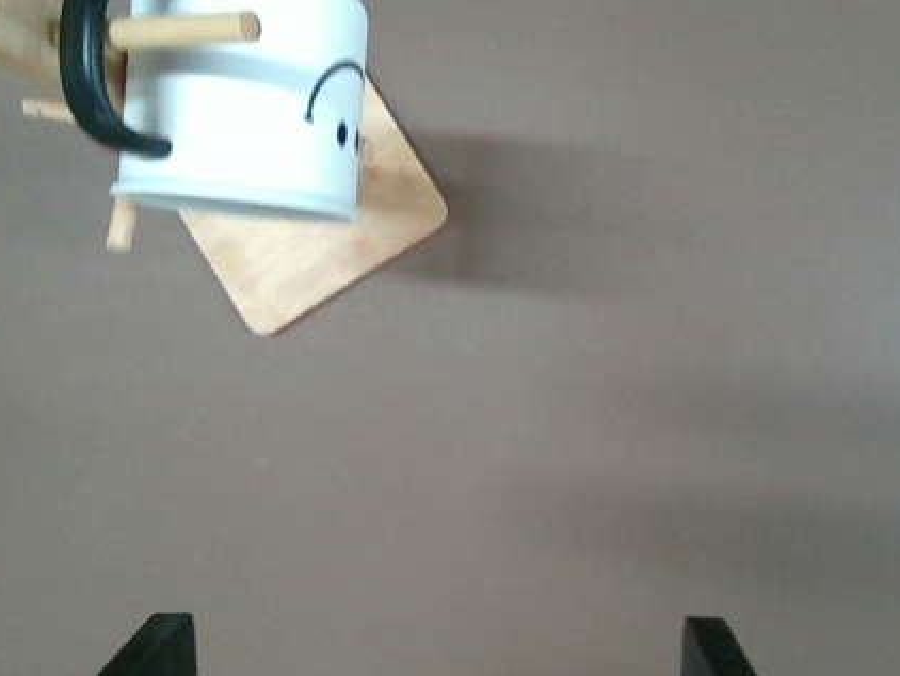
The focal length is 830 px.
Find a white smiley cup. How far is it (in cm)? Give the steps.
Location: (231, 126)
Edges: (61, 66), (364, 87)
Size in the image = √((364 - 61)² + (87 - 66)²) = 304 px
Physical size ≈ 10.6 cm
Distance = focal length × physical size / size in the image = 830 × 10.6 / 304 = 28.9 cm
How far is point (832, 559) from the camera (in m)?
0.560
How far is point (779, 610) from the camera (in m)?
0.564
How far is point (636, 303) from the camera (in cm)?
56.3
